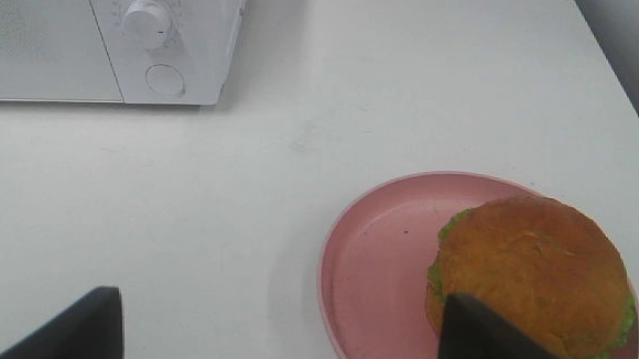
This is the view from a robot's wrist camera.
Input: Say how far the tool tip is from the pink plate at pixel (375, 260). Answer in a sentence.
Output: That's about 300 millimeters.
